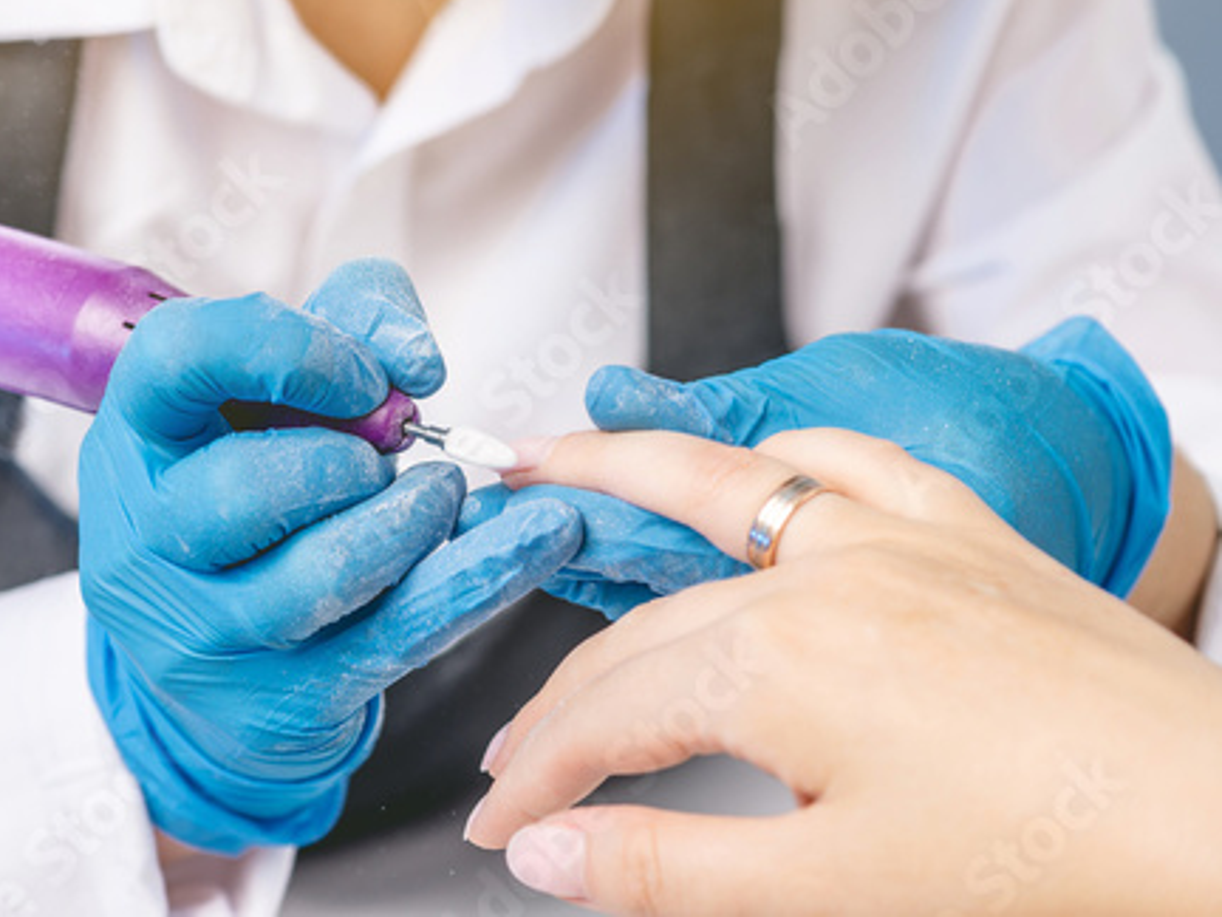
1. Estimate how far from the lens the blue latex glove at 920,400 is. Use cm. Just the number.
39.9
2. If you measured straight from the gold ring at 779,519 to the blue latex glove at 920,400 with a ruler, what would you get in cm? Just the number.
7.5
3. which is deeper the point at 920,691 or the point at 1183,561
point at 1183,561
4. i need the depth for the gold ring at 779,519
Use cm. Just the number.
34.2
